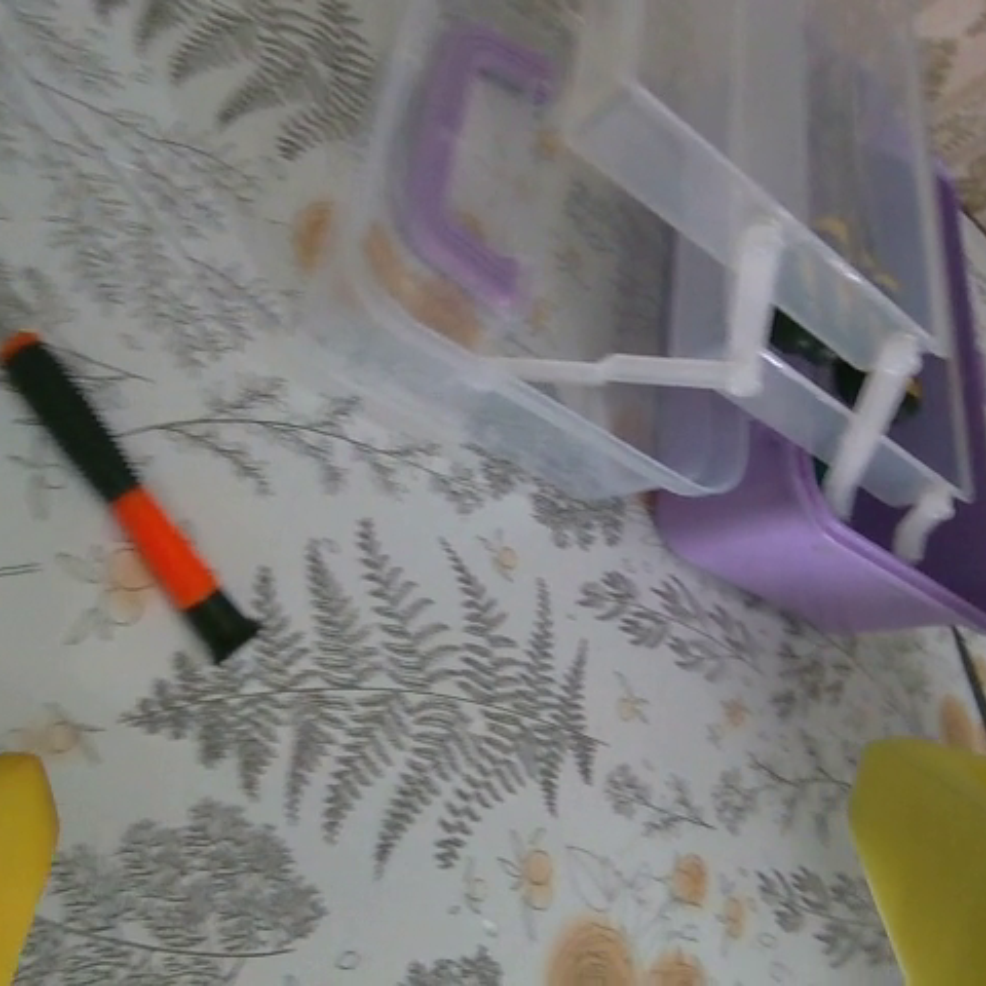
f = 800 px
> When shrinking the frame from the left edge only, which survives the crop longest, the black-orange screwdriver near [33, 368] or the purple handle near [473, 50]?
The purple handle.
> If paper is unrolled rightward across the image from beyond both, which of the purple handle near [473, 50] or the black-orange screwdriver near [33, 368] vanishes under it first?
The black-orange screwdriver.
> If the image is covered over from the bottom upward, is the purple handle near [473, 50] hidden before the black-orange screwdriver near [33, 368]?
No.
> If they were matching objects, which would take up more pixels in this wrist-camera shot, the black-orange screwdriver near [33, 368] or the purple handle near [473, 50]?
The black-orange screwdriver.
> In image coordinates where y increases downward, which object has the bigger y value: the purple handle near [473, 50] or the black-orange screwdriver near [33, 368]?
The black-orange screwdriver.
